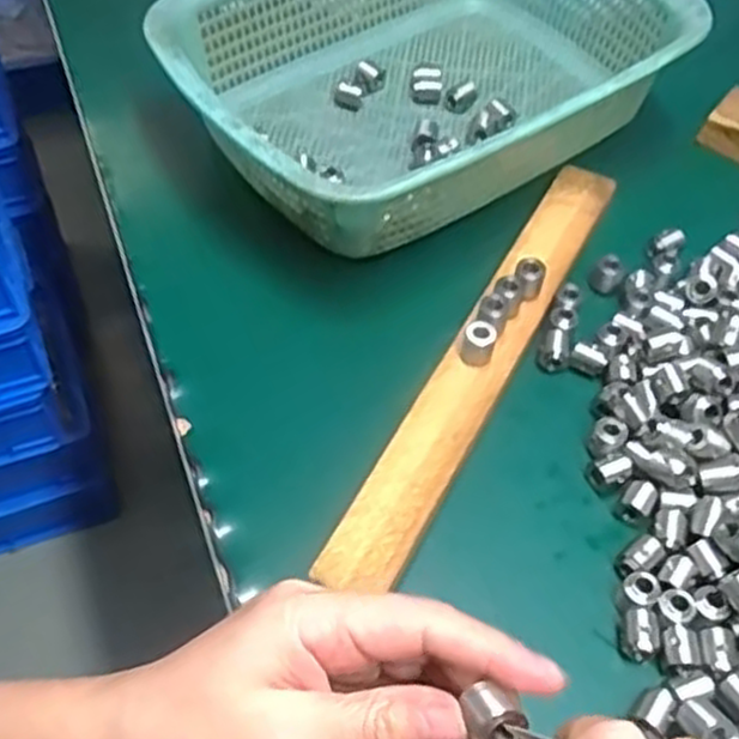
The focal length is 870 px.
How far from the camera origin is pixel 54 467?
1.099 metres

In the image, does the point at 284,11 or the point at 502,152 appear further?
the point at 284,11

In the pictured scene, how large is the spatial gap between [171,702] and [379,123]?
17.17 inches

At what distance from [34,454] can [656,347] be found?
837 millimetres

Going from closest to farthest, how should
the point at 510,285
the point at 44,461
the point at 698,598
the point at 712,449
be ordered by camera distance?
the point at 698,598, the point at 712,449, the point at 510,285, the point at 44,461

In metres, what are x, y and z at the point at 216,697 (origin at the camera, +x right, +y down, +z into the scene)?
(-0.045, 0.095, 0.245)

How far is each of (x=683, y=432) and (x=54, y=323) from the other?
1.033 metres

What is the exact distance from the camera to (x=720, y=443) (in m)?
0.418

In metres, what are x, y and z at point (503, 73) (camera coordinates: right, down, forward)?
(0.092, -0.202, 0.624)

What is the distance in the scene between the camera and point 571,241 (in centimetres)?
51.4

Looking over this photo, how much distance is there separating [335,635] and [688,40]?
16.80 inches

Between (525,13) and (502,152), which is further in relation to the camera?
(525,13)

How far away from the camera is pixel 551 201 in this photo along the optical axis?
0.530 m

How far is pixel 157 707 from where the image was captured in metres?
0.253

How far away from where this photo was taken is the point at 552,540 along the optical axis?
0.409 meters

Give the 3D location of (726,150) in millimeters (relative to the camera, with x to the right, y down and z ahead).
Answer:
(230, -140, 580)

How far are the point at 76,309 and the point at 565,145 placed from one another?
0.955 meters

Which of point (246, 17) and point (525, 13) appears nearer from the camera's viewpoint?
point (246, 17)

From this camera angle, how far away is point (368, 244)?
19.74 inches

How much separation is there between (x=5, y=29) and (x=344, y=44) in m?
1.316

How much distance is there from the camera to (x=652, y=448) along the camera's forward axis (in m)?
0.417

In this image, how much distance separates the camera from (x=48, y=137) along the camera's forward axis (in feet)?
5.262

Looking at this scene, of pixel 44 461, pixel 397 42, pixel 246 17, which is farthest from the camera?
pixel 44 461
